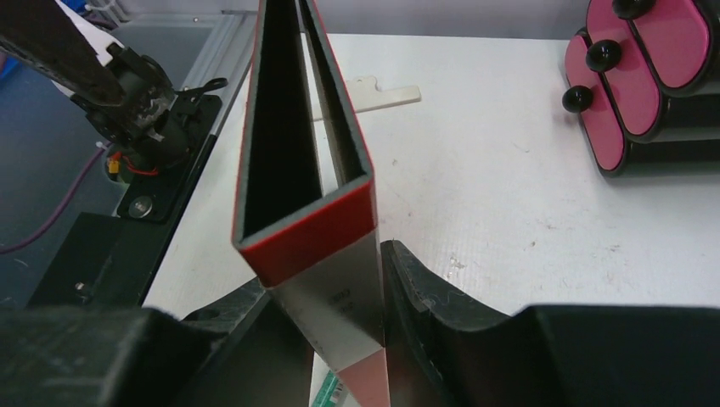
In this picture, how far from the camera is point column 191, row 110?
The camera depth at point column 191, row 110 is 50.5 centimetres.

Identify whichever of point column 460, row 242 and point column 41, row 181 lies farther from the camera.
Between point column 41, row 181 and point column 460, row 242, the one that lies farther from the camera is point column 41, row 181.

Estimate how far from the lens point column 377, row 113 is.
Point column 377, row 113 is at a depth of 48.6 centimetres.

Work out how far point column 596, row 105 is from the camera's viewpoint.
The distance from the camera to point column 596, row 105 is 39.8 centimetres.

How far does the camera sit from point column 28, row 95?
Seen from the camera, point column 28, row 95 lies at a depth of 59.6 centimetres.

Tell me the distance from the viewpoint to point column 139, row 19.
The camera is separated from point column 139, row 19 by 66.0 centimetres.

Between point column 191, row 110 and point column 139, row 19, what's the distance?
A string stretched from point column 191, row 110 to point column 139, row 19 would measure 30.7 centimetres.

